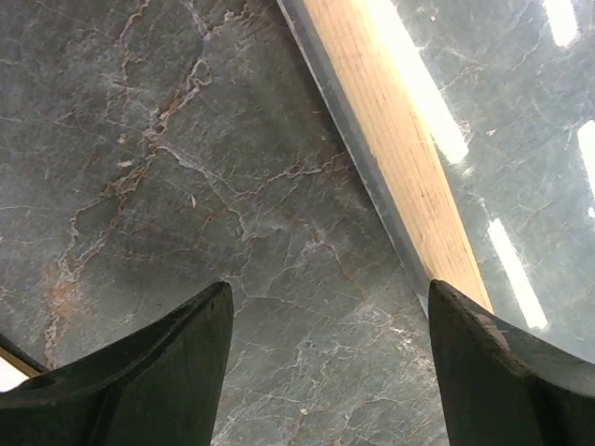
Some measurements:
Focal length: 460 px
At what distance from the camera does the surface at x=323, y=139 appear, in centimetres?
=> It's about 14.1 cm away.
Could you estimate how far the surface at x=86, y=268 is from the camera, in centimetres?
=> I'd estimate 15.1 cm.
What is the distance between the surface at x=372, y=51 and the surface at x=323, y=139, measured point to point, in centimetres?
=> 2.9 cm or so.
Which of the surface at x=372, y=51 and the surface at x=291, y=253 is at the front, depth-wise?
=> The surface at x=372, y=51 is nearer.
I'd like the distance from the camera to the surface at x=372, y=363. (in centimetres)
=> Close to 18.8 cm.
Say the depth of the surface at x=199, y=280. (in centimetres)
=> It's 15.8 cm away.
